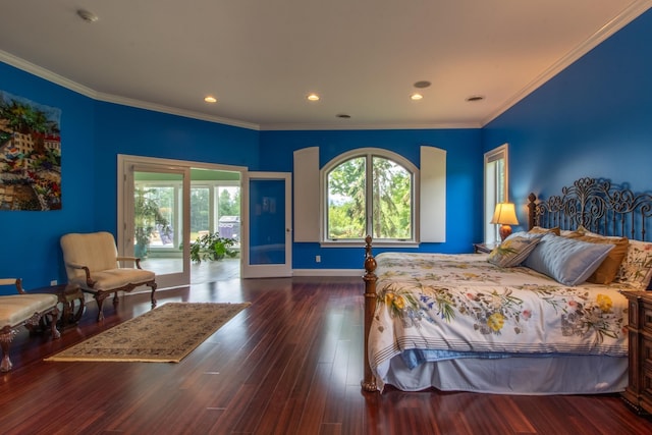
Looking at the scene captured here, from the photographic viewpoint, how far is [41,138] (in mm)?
3986

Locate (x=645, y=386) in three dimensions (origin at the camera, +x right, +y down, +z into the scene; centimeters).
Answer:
(182, 96, 201)

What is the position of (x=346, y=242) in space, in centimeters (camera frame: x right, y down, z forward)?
(37, 46, 632)

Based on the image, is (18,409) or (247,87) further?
(247,87)

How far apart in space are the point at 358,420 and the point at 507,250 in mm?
2144

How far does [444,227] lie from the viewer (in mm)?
6145

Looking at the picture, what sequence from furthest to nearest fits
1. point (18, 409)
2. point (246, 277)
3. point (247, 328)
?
point (246, 277) > point (247, 328) > point (18, 409)

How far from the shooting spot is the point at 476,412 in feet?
6.84

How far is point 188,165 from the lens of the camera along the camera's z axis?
218 inches

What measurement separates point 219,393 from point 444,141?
5.39m

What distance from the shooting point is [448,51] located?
339cm

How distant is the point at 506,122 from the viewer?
5062mm

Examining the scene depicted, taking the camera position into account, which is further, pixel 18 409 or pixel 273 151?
pixel 273 151

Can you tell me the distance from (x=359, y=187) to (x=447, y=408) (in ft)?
15.2

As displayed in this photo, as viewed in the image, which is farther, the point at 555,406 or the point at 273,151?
the point at 273,151

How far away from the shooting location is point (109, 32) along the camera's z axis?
10.0 feet

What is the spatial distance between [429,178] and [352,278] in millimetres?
2188

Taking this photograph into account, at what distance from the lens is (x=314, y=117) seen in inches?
231

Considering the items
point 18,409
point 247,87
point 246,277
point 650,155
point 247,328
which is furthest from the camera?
point 246,277

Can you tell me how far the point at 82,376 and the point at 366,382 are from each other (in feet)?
6.72

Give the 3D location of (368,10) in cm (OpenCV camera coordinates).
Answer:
(32, -157, 268)

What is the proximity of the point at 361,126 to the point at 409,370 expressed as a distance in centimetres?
472

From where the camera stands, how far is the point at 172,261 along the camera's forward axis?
18.0 feet
